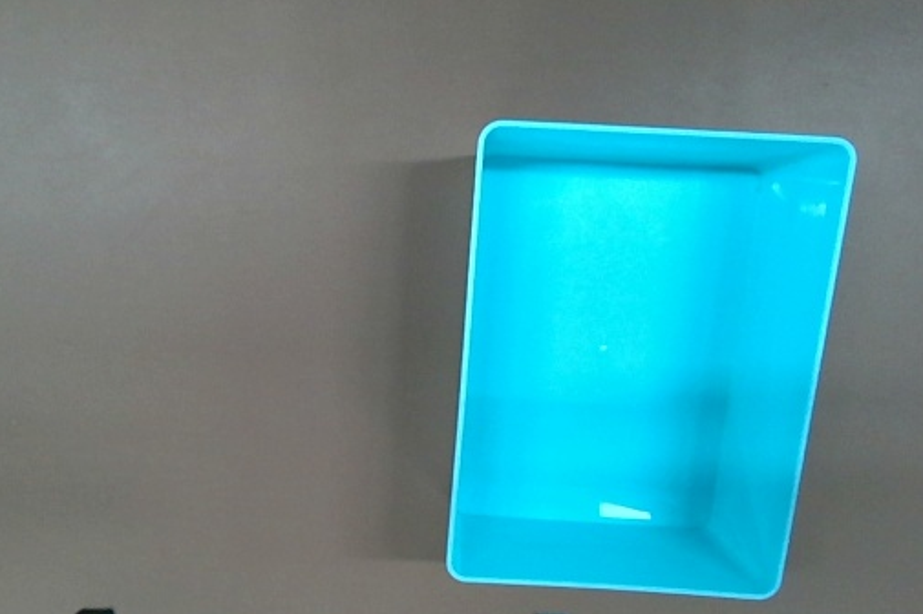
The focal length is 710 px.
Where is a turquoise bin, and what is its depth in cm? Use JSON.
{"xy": [651, 284], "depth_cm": 56.4}
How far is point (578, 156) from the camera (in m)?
0.52
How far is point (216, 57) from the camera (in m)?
0.54
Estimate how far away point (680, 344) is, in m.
0.57
